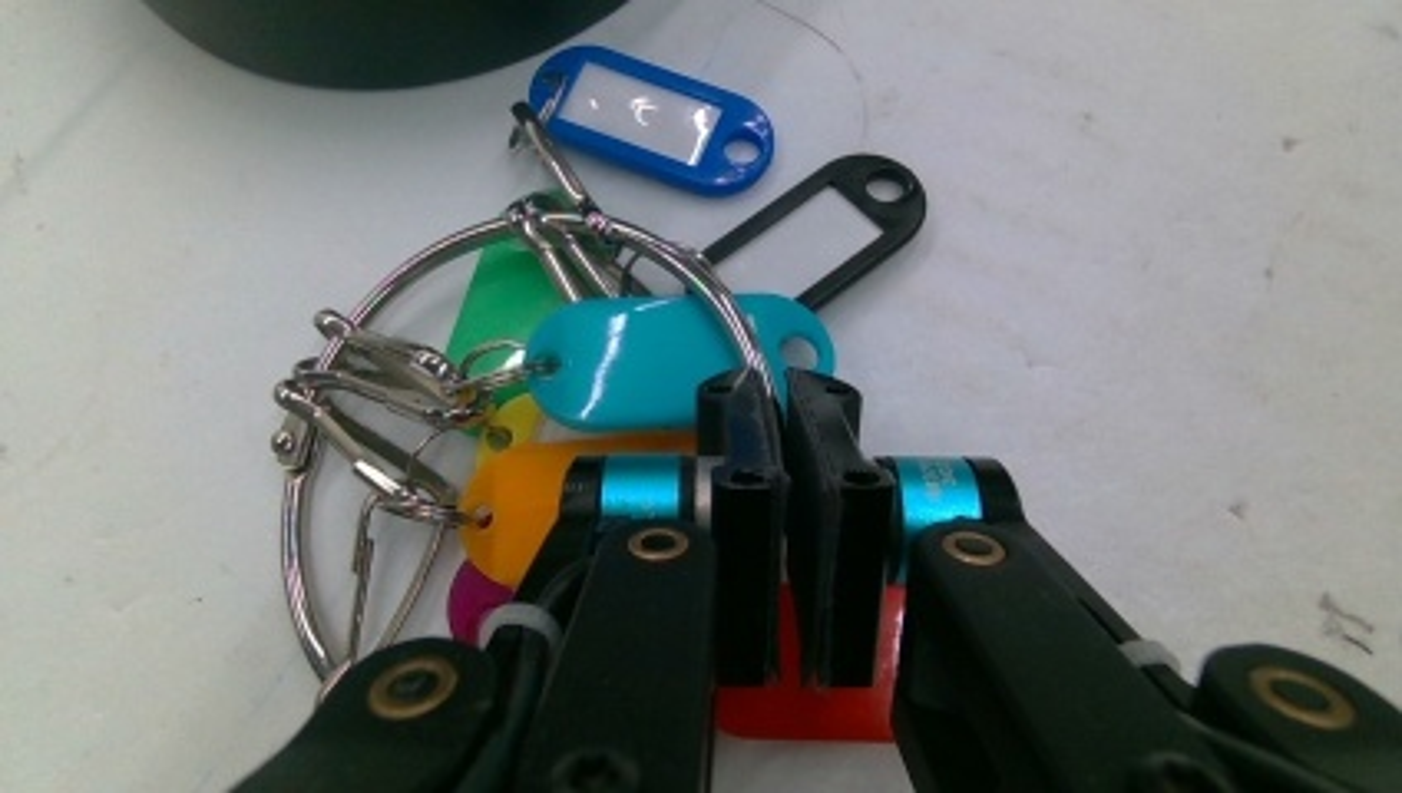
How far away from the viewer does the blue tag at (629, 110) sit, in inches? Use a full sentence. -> From the viewpoint of this photo, the blue tag at (629, 110) is 5.4 inches away.
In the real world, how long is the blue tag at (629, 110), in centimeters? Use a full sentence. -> The length of the blue tag at (629, 110) is about 5.0 centimeters.
